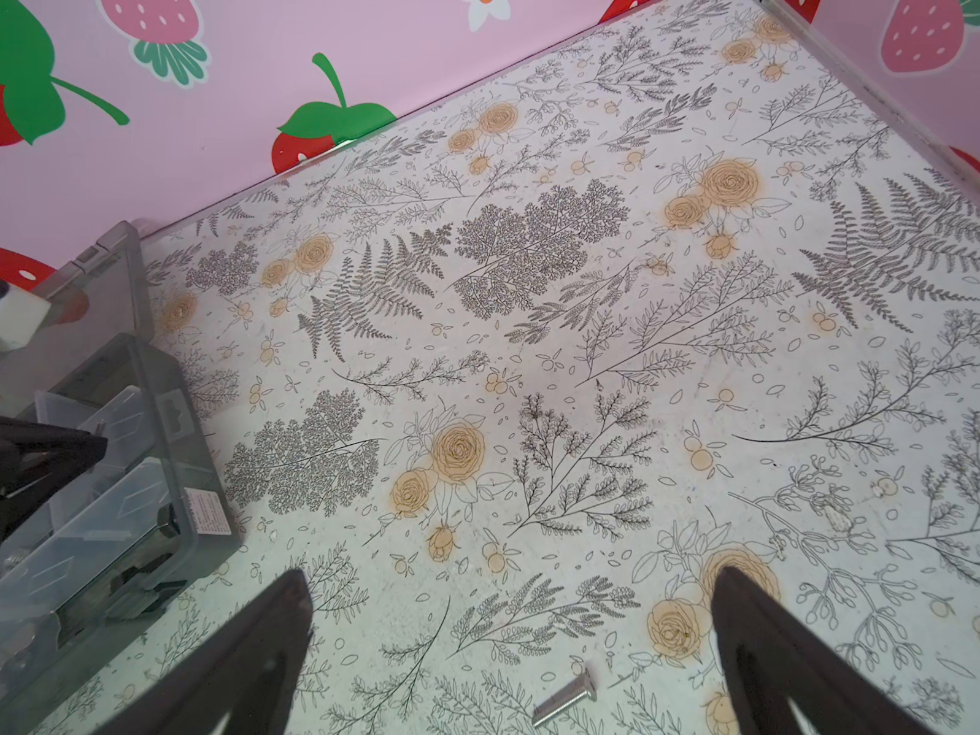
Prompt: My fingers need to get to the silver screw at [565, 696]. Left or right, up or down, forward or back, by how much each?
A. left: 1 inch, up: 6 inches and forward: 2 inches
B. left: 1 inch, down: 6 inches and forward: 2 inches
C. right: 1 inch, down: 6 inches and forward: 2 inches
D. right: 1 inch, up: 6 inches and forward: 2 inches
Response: C

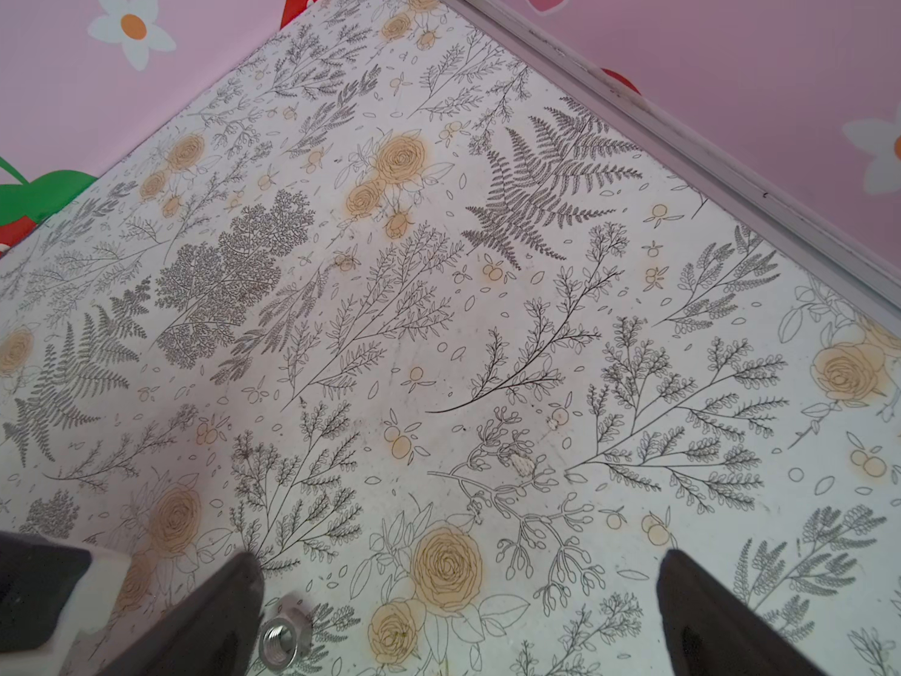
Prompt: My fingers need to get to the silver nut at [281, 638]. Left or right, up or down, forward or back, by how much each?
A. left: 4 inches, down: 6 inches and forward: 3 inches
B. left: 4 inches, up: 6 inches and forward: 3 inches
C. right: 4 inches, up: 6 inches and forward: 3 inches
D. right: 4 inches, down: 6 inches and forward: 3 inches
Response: A

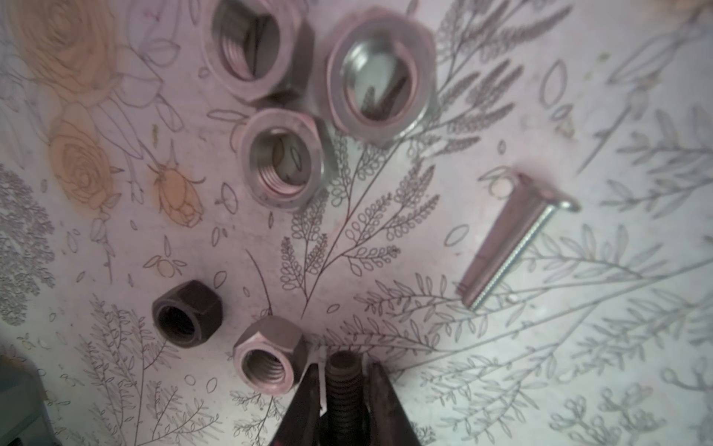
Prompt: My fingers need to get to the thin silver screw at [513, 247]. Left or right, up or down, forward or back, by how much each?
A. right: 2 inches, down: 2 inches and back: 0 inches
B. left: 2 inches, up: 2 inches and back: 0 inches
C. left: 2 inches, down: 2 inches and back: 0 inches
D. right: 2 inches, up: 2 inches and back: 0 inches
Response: D

